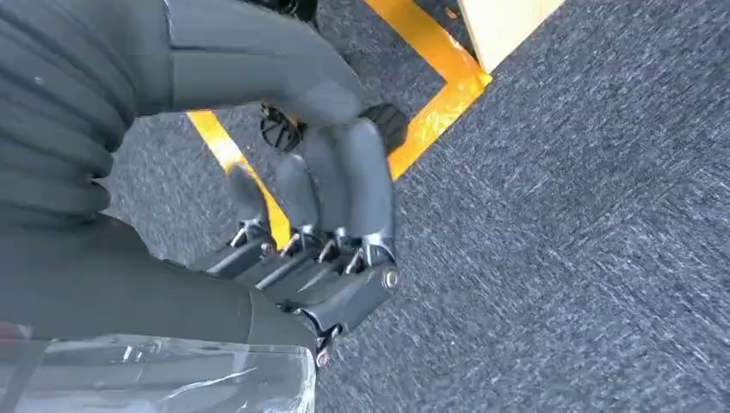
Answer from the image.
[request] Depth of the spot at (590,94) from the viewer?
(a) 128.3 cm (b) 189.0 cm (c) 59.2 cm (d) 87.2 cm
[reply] (c) 59.2 cm
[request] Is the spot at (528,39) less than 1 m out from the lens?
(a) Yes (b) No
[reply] (a) Yes
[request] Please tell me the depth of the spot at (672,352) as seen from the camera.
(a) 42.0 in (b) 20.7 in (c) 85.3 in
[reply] (b) 20.7 in
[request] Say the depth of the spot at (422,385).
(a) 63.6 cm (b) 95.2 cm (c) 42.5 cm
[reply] (a) 63.6 cm
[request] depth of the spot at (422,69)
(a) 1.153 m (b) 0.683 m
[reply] (b) 0.683 m
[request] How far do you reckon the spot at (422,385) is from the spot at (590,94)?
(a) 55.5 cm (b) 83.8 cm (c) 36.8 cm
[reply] (a) 55.5 cm
